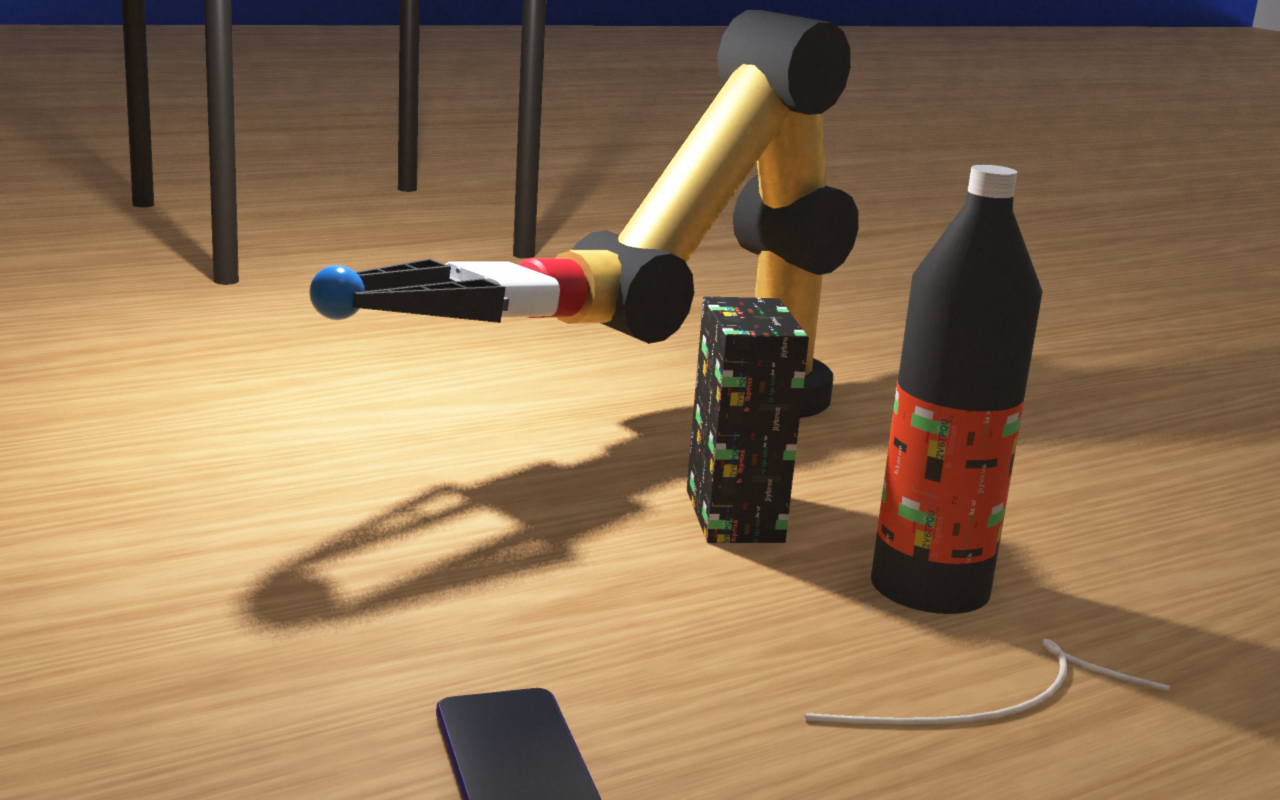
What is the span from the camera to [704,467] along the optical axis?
114.8cm

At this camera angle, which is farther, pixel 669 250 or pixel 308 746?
pixel 669 250

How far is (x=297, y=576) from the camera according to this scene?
103.9 cm

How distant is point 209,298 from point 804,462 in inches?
28.22

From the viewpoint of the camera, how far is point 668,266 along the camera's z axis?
1.257 metres

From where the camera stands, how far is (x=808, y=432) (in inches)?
53.83

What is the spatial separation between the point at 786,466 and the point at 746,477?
3.2 cm

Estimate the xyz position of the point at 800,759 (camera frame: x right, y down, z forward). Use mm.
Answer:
(95, 212, 870)

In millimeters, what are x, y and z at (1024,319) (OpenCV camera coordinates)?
(256, -54, 985)

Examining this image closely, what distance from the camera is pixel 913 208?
2294 mm

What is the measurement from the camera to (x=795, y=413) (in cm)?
110.4

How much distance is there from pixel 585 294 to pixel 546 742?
1.530 ft

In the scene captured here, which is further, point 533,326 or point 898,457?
point 533,326

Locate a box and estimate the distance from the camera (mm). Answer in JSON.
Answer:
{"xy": [746, 419], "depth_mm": 1101}

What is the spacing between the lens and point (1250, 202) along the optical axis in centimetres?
252.1

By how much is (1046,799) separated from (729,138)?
63.9 cm

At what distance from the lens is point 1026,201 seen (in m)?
2.402

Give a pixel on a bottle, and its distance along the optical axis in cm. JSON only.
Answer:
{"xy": [958, 406], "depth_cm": 99.8}

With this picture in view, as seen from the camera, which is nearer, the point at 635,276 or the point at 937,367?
the point at 937,367
